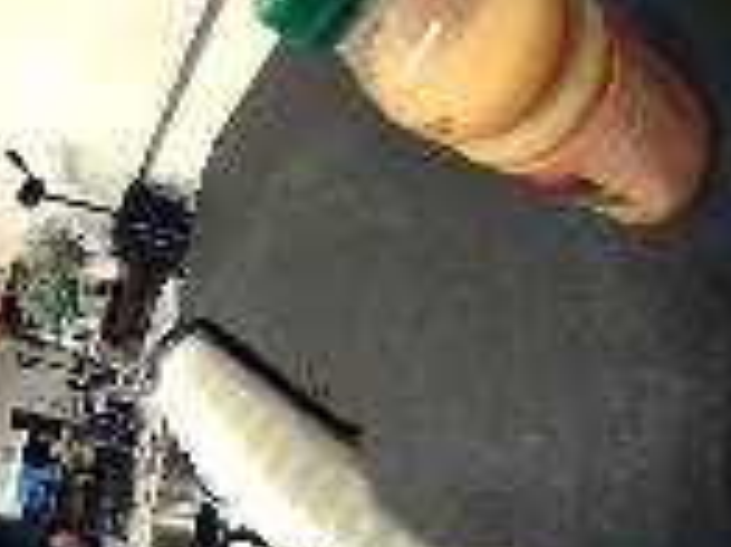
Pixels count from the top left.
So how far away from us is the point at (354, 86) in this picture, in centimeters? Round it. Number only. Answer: 45
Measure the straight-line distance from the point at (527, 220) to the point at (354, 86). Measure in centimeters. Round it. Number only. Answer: 28
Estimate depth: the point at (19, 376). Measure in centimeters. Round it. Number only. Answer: 463
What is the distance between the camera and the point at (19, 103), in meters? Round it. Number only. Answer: 0.82
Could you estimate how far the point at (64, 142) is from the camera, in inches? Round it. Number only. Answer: 39
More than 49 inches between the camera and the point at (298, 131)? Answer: No
